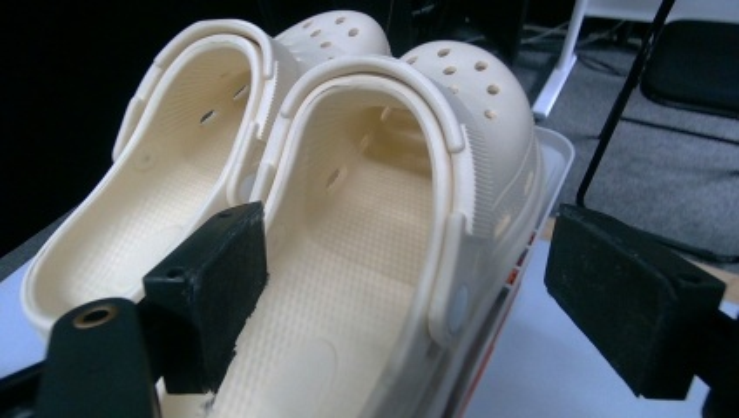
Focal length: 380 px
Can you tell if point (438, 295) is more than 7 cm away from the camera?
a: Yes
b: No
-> a: Yes
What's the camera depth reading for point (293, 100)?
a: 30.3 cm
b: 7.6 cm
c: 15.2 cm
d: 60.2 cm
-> c: 15.2 cm
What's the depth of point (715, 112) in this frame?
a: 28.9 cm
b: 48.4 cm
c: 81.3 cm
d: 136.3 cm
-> c: 81.3 cm
